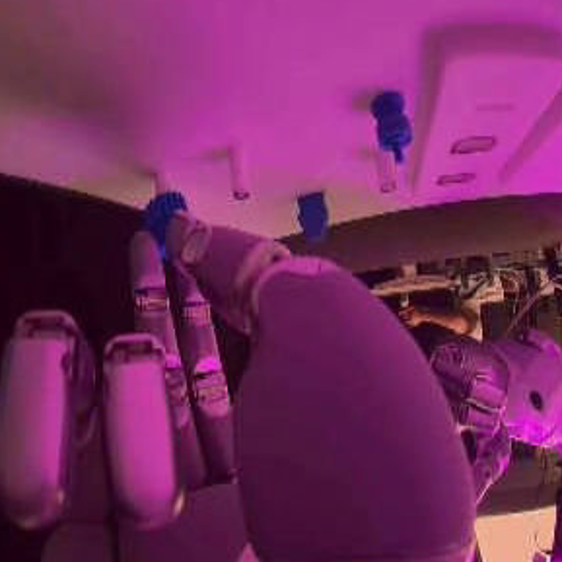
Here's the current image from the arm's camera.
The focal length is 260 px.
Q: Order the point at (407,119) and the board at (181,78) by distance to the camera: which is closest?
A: Going with the board at (181,78).
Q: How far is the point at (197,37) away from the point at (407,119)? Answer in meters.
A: Looks like 0.08 m.
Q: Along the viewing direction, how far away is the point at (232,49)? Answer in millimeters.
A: Depth: 67 mm.
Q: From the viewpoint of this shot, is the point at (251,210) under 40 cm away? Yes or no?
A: Yes
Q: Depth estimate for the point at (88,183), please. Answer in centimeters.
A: 11 cm, roughly.
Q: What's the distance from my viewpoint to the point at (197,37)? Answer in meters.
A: It's 0.06 m away.
